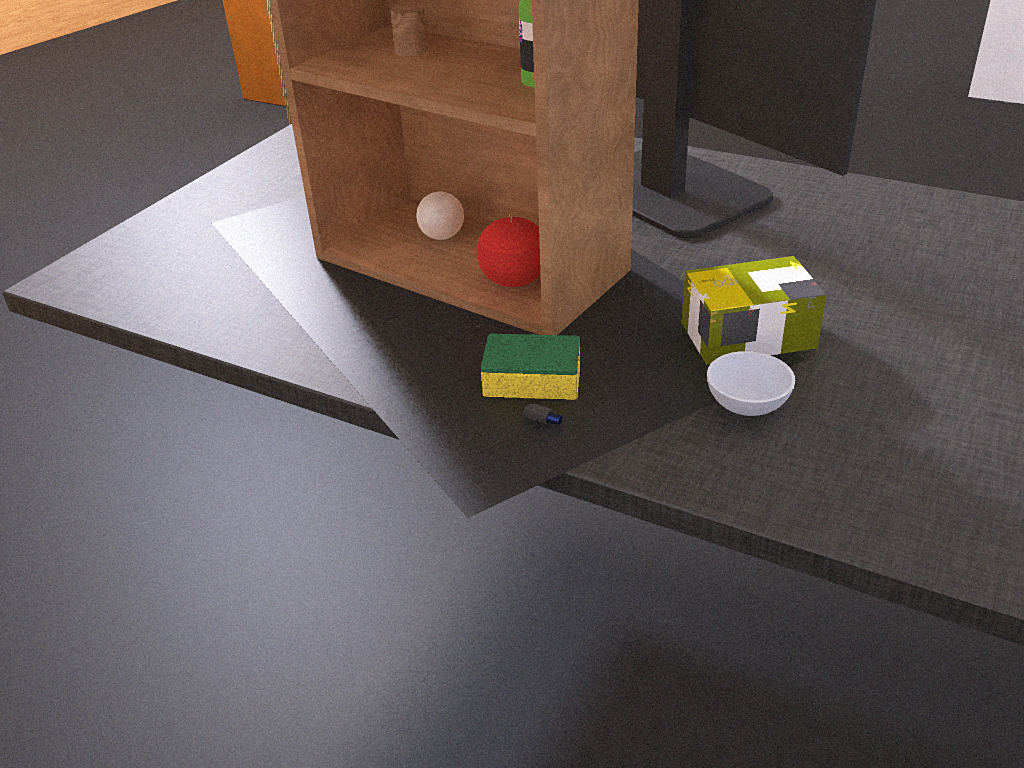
Prompt: How far is it from the ball located at (440, 215) over to the box located at (752, 308)?
Response: approx 39.5 cm

Prompt: what is distance between the plug located at (542, 414) and the sponge located at (531, 366)
Response: ~5.0 cm

Prompt: distance from pixel (692, 341) to pixel (780, 252)?
Response: Somewhere around 21.8 cm.

Prompt: The plug located at (542, 414) — depth?
Response: About 93.2 cm from the camera.

Prompt: How far from pixel (589, 24) is pixel (705, 289)?
Response: Close to 27.5 cm.

Prompt: Say the depth of the ball located at (440, 215).
Response: 117.1 cm from the camera.

Prompt: What depth does the camera see the sponge located at (531, 366) at?
Response: Approximately 95.1 cm.

